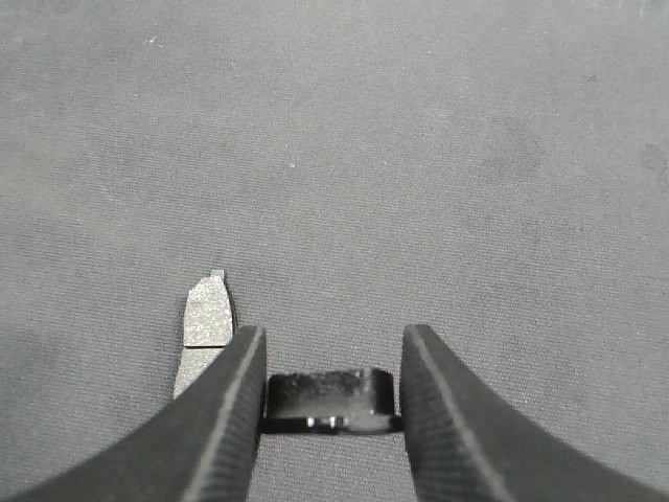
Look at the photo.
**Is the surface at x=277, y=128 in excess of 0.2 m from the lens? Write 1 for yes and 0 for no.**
1

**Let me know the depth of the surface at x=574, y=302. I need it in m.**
0.350 m

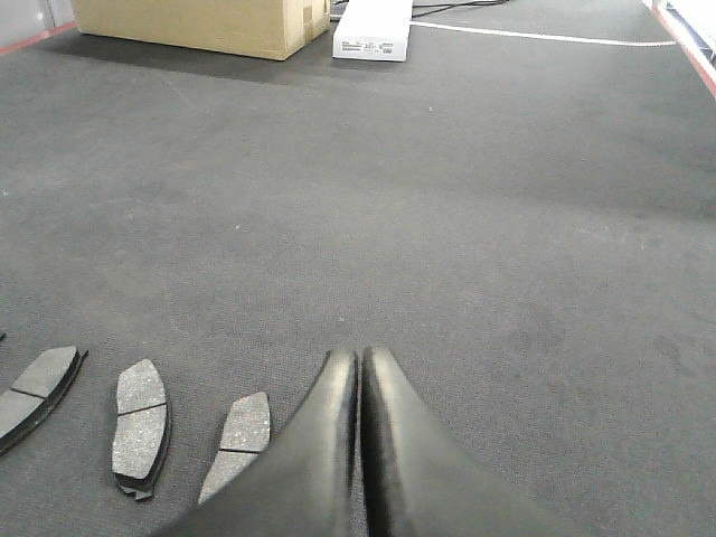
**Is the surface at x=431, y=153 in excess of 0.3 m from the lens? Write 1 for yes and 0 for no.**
1

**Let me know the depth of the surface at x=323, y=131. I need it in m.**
0.800 m

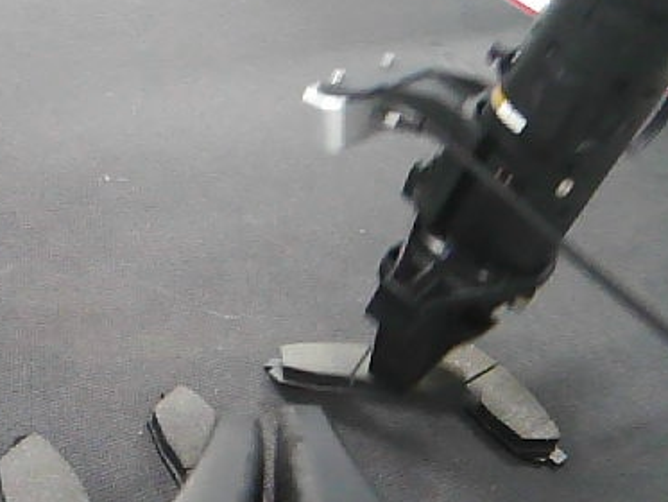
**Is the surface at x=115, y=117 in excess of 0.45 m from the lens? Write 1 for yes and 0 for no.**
1

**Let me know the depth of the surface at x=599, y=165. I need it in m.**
0.370 m

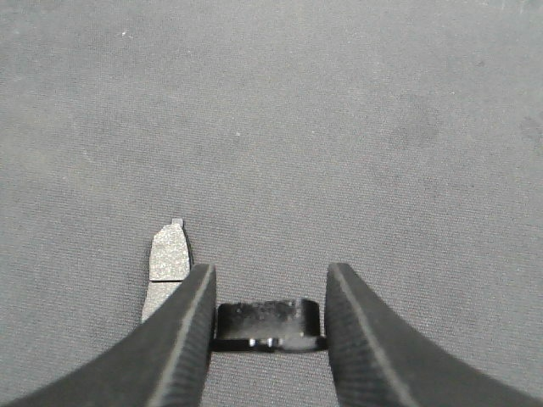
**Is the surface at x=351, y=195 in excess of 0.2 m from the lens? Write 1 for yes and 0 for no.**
1

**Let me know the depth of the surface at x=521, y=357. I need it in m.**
0.312 m

